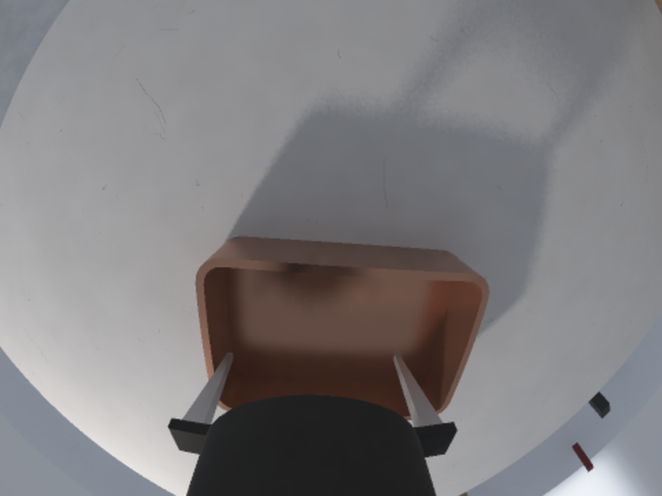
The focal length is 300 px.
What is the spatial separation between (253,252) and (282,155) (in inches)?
2.38

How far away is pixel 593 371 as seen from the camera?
0.24 metres

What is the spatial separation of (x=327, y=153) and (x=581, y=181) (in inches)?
8.10

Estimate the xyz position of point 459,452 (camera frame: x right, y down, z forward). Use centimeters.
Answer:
(15.1, 23.4, 26.3)

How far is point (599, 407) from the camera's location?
106.2 centimetres

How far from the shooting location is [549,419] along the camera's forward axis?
26.3 centimetres

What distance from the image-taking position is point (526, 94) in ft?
0.52

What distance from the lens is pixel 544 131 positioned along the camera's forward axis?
0.17 meters

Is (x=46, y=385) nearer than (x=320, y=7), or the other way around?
(x=320, y=7)

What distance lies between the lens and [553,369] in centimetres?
23.3

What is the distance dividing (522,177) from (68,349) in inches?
16.98

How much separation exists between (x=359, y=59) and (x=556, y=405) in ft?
1.36

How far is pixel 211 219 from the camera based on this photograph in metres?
0.18

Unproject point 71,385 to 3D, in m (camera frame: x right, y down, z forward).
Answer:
(-0.297, 0.160, 0.221)

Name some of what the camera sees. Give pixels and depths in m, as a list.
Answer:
- tray (337, 320): 0.197 m

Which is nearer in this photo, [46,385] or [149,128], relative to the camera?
[149,128]

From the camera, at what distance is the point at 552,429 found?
27.2cm

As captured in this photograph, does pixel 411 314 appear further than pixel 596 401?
No
